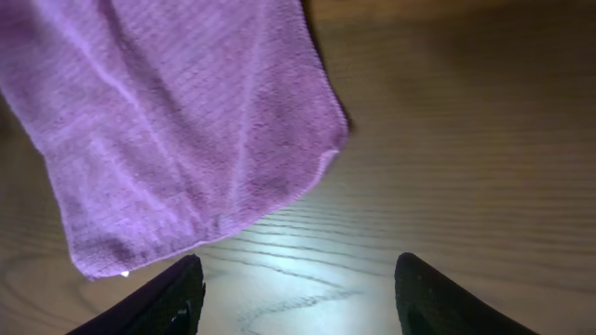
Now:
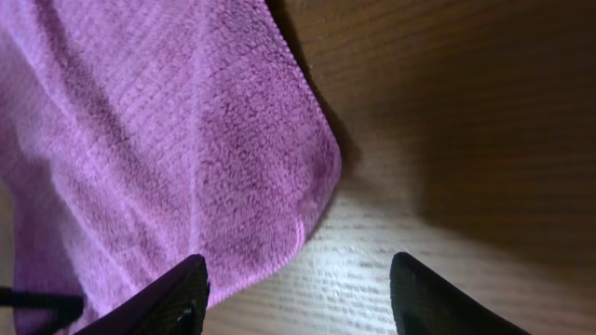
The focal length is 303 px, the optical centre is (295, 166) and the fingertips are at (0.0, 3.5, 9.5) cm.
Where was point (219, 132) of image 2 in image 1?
[268, 106]
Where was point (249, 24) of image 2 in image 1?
[296, 39]
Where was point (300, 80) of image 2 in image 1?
[322, 78]
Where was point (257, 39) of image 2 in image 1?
[300, 49]
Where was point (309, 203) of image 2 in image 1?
[323, 154]
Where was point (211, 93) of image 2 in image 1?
[267, 80]
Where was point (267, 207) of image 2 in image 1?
[293, 157]
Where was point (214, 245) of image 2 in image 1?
[257, 181]
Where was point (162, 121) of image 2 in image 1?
[212, 98]
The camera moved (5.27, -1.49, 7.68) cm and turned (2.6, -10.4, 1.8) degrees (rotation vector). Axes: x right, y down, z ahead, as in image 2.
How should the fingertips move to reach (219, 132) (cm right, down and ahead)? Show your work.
Same point in image 1: (268, 106)
Lens distortion: small
Without the rotation = (268, 106) rotated by (-2.6, 10.4, -1.8) degrees = (322, 120)
Parallax in x = 322 - 219 = 103 px
Pixels from centre = 322 - 295 = 27 px
Depth = (focal length * move right - pixels from centre * move ahead) / parallax = (303 * 5.27 - 27 * 7.68) / 103 = (1596.81 - 207.36) / 103 = 1389.45 / 103 = 13.5 cm
Right of the camera = (x - centre x) * depth / focal length = (219 - 295) * 13.5 / 303 = -3.4 cm
Down from the camera = (y - centre y) * depth / focal length = (132 - 166) * 13.5 / 303 = -1.5 cm
From the fingertips = (right, down, depth) - fingertips = (-3.4, -1.5, 13.5) - (0.0, 3.5, 9.5) = (-3.4, -5.0, 4.0) cm
Between the fingers? no
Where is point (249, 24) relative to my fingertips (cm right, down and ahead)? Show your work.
Same point in image 1: (296, 39)
Lens distortion: small
Without the rotation = (296, 39) rotated by (-2.6, 10.4, -1.8) degrees = (347, 52)
Parallax in x = 347 - 249 = 98 px
Pixels from centre = 347 - 295 = 52 px
Depth = (focal length * move right - pixels from centre * move ahead) / parallax = (303 * 5.27 - 52 * 7.68) / 98 = (1596.81 - 399.36) / 98 = 1197.45 / 98 = 12.2 cm
Right of the camera = (x - centre x) * depth / focal length = (249 - 295) * 12.2 / 303 = -1.9 cm
Down from the camera = (y - centre y) * depth / focal length = (24 - 166) * 12.2 / 303 = -5.7 cm
From the fingertips = (right, down, depth) - fingertips = (-1.9, -5.7, 12.2) - (0.0, 3.5, 9.5) = (-1.9, -9.2, 2.7) cm
Between the fingers? no
